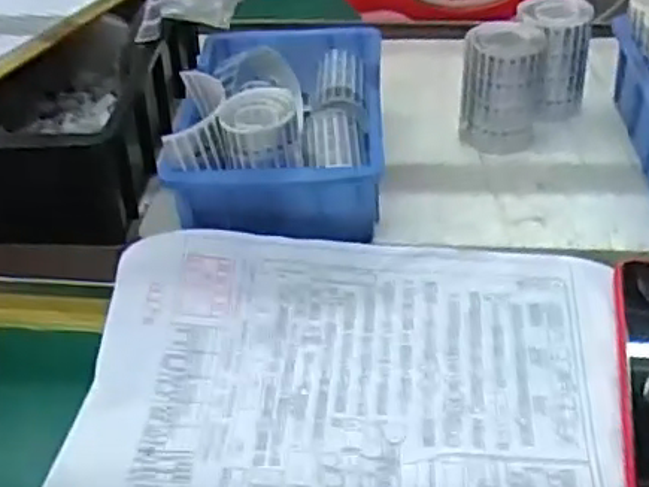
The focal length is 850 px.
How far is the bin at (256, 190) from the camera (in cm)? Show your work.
Edges: (157, 161), (384, 161)
Physical size ≈ 15.2 cm
Apparent size = 384 − 157 = 227 px
Distance from the camera = focal length × physical size ÷ apparent size = 850 × 15.2 ÷ 227 = 56.9 cm
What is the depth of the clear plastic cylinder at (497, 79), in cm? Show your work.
Edges: (507, 20), (497, 154)
Physical size ≈ 9.3 cm
Apparent size = √((507 − 497)² + (154 − 20)²) = 134 px
Distance from the camera = focal length × physical size ÷ apparent size = 850 × 9.3 ÷ 134 = 59.0 cm
